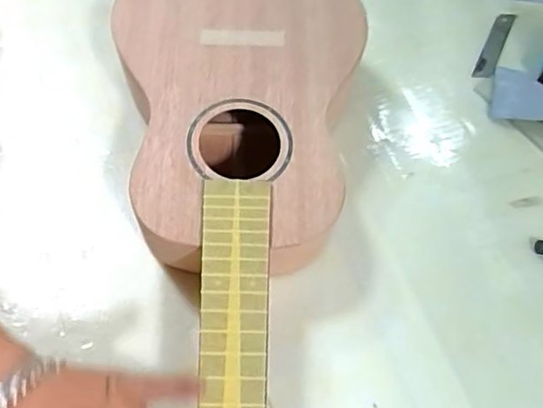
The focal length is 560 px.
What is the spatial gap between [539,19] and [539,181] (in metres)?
0.194

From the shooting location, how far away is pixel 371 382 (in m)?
0.400

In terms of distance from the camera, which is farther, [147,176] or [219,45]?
[219,45]

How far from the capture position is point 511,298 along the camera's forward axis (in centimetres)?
43.7

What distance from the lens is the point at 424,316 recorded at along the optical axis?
42.0cm

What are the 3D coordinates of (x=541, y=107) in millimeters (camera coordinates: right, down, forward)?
(241, -86, 505)

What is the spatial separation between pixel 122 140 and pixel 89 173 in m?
0.041

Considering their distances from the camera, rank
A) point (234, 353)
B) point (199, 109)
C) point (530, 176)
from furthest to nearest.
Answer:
point (530, 176), point (199, 109), point (234, 353)

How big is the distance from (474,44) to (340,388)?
1.177ft

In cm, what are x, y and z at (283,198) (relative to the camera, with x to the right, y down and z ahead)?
(0.8, -0.4, 38.9)

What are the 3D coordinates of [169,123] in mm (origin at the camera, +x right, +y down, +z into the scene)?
(-75, -59, 409)

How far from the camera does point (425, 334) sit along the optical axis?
16.31 inches

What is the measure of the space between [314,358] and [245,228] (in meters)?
0.110

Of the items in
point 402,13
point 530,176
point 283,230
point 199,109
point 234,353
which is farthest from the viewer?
point 402,13

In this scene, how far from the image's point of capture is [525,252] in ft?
1.499

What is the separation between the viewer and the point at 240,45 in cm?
43.9

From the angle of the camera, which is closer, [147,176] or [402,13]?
[147,176]

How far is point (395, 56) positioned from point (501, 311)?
0.827ft

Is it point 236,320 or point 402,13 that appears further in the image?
point 402,13

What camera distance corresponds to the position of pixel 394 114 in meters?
0.497

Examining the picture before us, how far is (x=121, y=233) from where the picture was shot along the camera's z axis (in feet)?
1.453

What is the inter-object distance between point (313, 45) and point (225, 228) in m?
0.172

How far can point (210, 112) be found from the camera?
416 mm
